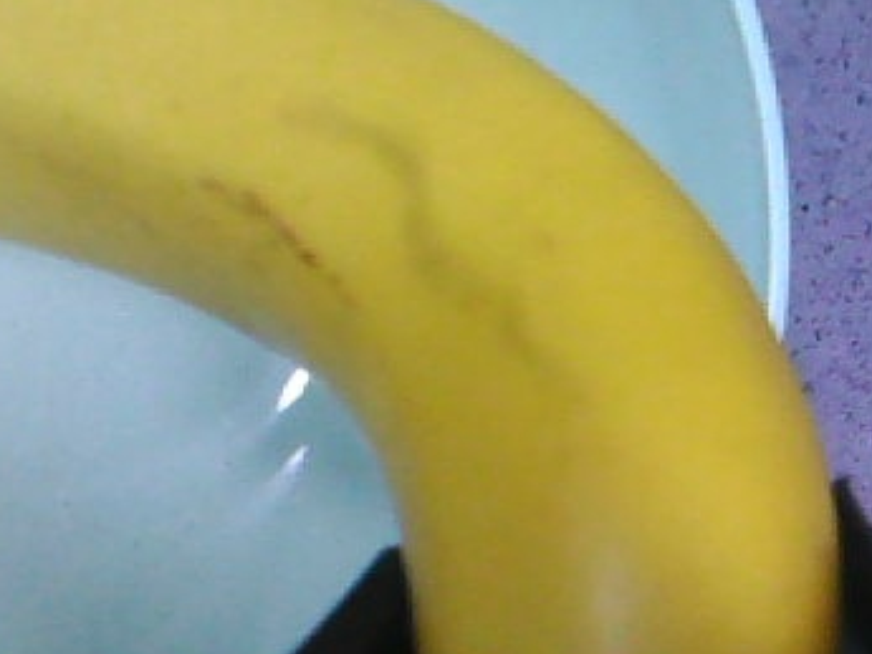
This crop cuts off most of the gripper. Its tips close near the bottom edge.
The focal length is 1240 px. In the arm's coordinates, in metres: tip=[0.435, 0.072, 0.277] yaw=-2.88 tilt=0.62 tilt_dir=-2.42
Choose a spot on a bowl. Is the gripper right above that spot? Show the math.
Bowl: pixel (94, 508)
Where the gripper would land: (643, 633)
Error right in the image ~ -0.025 m
Error up in the image ~ -0.014 m, after correcting for the viewing angle (in raw pixels, the point is above the landing spot)
Image right, in the arm's axes = (cos(yaw), sin(yaw)) = (cos(-2.88), sin(-2.88)) = (-0.966, -0.259)
Image up, in the arm's axes = (-sin(yaw), cos(yaw)) = (0.259, -0.966)
Move = error right * image right + error up * image up = -0.025 * (-0.966, -0.259) + (-0.014) * (0.259, -0.966) = (0.021, 0.020) m
Goal = tip + move = (0.435, 0.072) + (0.021, 0.020) = (0.456, 0.092) m
Length of the move = sqrt(0.021**2 + 0.020**2) = 0.029 m
Lined up (within 0.02 m)? 0.029 >= 0.02, so no
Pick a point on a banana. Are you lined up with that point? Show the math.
Banana: pixel (183, 104)
Where the gripper would land: (643, 633)
Error right in the image ~ -0.035 m
Error up in the image ~ 0.050 m
Image right, in the arm's axes = (cos(yaw), sin(yaw)) = (cos(-2.88), sin(-2.88)) = (-0.966, -0.259)
Image up, in the arm's axes = (-sin(yaw), cos(yaw)) = (0.259, -0.966)
Move = error right * image right + error up * image up = -0.035 * (-0.966, -0.259) + 0.050 * (0.259, -0.966) = (0.047, -0.039) m
Goal = tip + move = (0.435, 0.072) + (0.047, -0.039) = (0.482, 0.033) m
Length of the move = sqrt(0.047**2 + (-0.039)**2) = 0.061 m
Lined up (within 0.02 m)? 0.061 >= 0.02, so no
